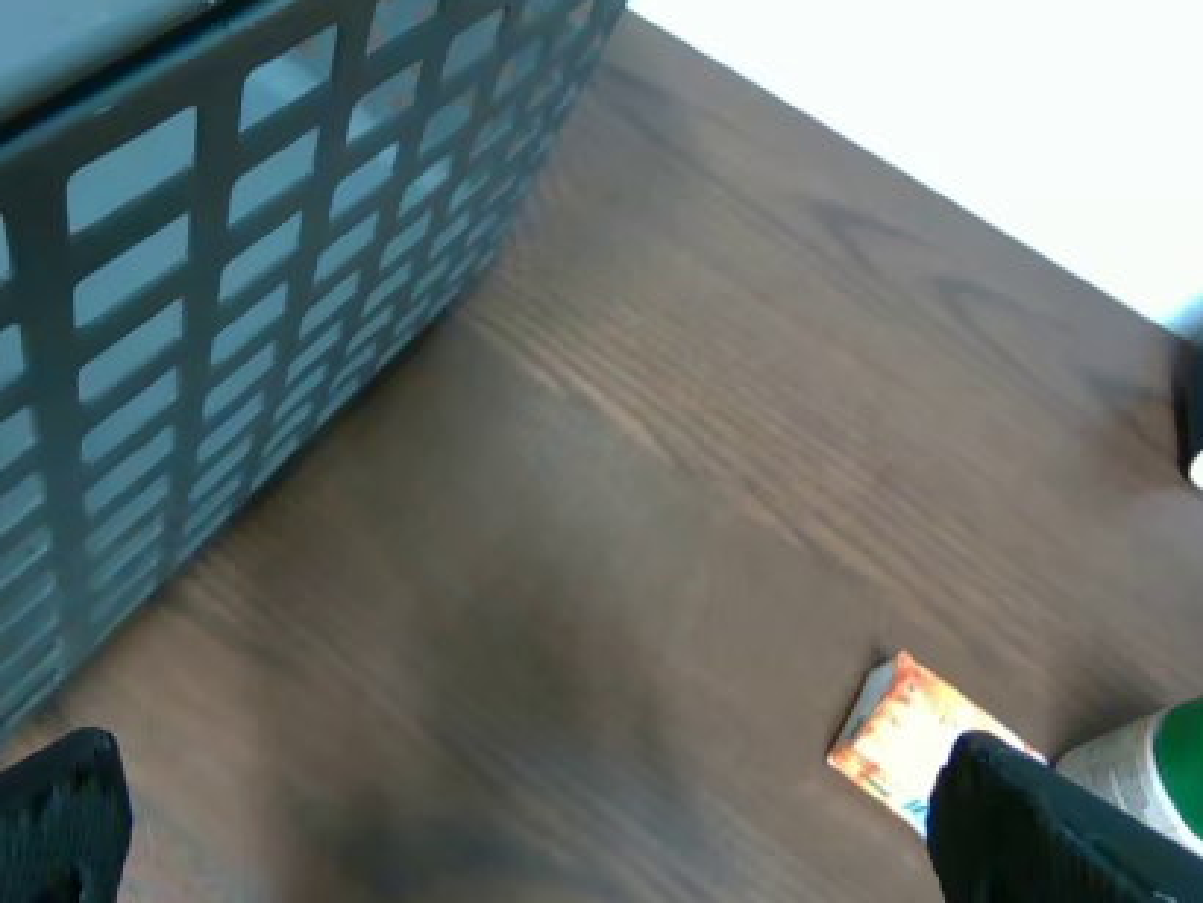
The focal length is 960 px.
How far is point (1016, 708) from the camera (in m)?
0.421
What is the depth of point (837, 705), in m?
0.396
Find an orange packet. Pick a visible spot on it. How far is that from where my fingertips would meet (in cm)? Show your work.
Where the fingertips would meet: pixel (516, 784), depth ≈ 9.5 cm
Orange packet: pixel (911, 713), depth ≈ 36.6 cm
Ahead = object depth − fingertip depth = 36.6 − 9.5 = 27.1 cm
Right of the fingertips ≈ 14.9 cm
Down from the fingertips ≈ 6.9 cm
Straight-line distance = √(ahead² + right² + down²) = √(27.1² + 14.9² + 6.9²) = 31.7 cm
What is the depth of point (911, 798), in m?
0.361
